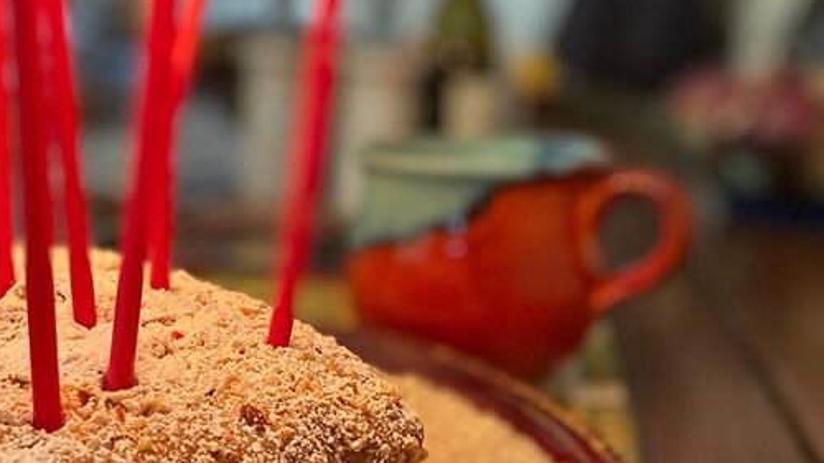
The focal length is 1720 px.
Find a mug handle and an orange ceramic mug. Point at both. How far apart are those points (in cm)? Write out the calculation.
Mug handle: at (655, 256), depth ≈ 71.8 cm
Orange ceramic mug: at (503, 243), depth ≈ 68.0 cm
Difference across the image ≈ 6.8 cm
Depth difference = 71.8 - 68.0 = 3.8 cm
Distance = sqrt(difference across the image^2 + depth difference^2) = sqrt(6.8^2 + 3.8^2) = 7.8 cm
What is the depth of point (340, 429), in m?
0.496
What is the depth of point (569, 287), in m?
0.685
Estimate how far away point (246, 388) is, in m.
0.498
